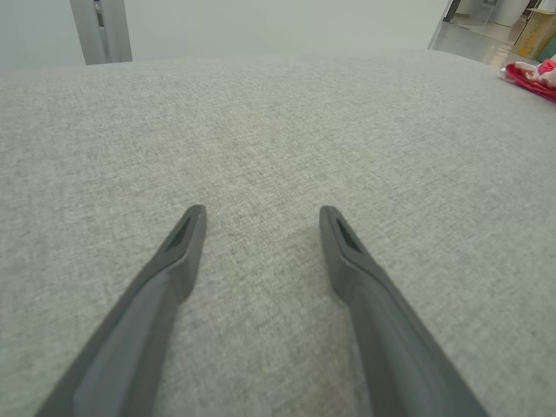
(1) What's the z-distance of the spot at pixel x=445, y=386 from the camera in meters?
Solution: About 0.054 m
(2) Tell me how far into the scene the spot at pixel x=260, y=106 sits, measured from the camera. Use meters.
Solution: About 0.172 m
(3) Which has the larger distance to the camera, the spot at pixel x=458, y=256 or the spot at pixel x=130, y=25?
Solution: The spot at pixel x=130, y=25
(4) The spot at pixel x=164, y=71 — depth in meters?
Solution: About 0.198 m
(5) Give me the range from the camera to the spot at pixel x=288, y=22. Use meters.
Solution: About 0.593 m
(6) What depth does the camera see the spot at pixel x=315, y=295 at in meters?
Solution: About 0.089 m
